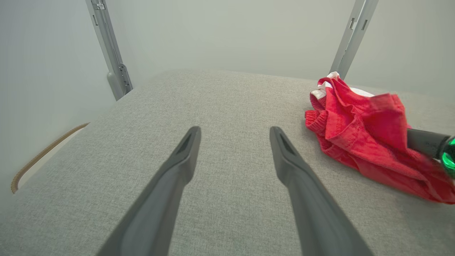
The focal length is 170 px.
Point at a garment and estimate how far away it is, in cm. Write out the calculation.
Pixel: (357, 123)
Edges: (371, 179), (400, 101)
Span in pixels = √((400 − 371)² + (179 − 101)²) = 83 px
Real span ≈ 9.9 cm
Distance from the camera = focal length × real span ÷ span in pixels = 170 × 9.9 ÷ 83 = 20.3 cm
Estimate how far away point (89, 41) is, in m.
0.624
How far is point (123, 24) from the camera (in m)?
0.744
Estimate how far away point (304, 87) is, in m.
0.412
